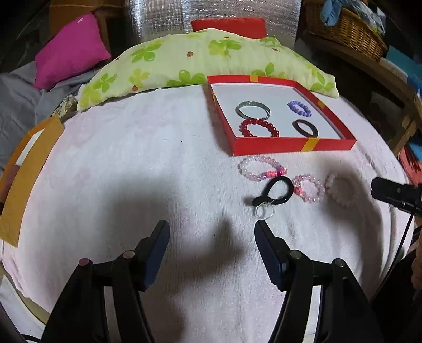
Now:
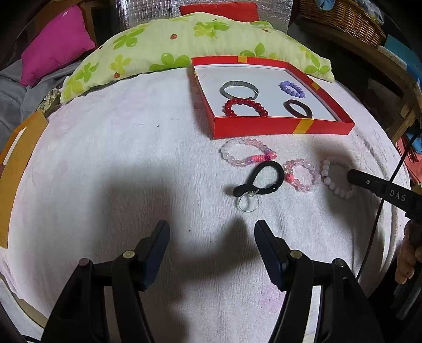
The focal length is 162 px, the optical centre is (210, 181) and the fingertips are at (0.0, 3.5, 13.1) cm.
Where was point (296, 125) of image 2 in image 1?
[304, 144]
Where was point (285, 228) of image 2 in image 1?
[295, 233]
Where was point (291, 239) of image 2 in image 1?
[299, 243]
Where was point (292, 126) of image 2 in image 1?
[300, 145]
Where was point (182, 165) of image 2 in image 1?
[206, 178]
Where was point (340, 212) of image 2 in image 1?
[342, 220]
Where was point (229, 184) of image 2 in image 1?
[247, 195]
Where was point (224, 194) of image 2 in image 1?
[243, 204]
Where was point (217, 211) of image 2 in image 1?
[238, 219]
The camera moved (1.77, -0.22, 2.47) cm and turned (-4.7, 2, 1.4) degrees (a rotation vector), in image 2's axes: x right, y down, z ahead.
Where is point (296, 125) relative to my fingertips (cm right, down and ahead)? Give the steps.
Match in image 1: (304, 144)
Lens distortion: too large to triangulate
Depth ≈ 18.3 cm
Right of the camera ≈ 11.3 cm
Down from the camera ≈ -7.3 cm
Offset = (right, down, depth) − fingertips = (11.3, -7.3, 18.3) − (0.0, 3.5, 13.1) = (11.3, -10.8, 5.2) cm
Is that point where the fingertips would close? no
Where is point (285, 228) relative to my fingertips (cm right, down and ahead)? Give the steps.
Match in image 1: (295, 233)
Lens distortion: too large to triangulate
Depth ≈ 13.7 cm
Right of the camera ≈ 7.1 cm
Down from the camera ≈ 4.4 cm
Offset = (right, down, depth) − fingertips = (7.1, 4.4, 13.7) − (0.0, 3.5, 13.1) = (7.1, 0.9, 0.6) cm
Is that point where the fingertips would close? no
